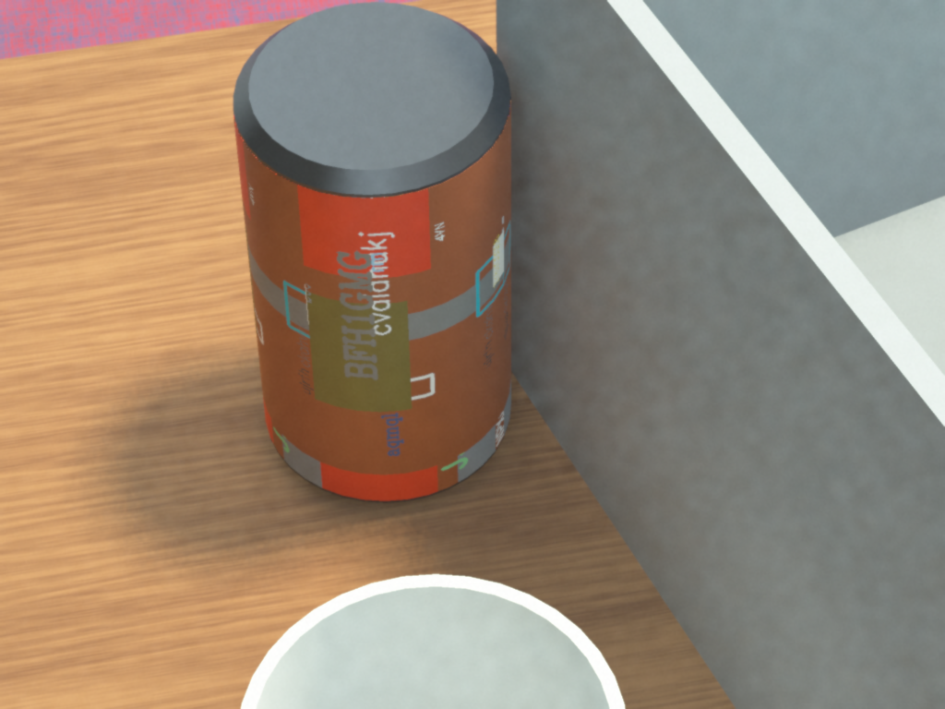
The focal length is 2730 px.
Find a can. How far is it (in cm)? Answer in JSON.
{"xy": [379, 246], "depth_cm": 63.9}
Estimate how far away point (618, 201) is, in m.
0.626
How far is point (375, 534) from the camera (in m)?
0.709
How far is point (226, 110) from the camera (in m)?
0.815
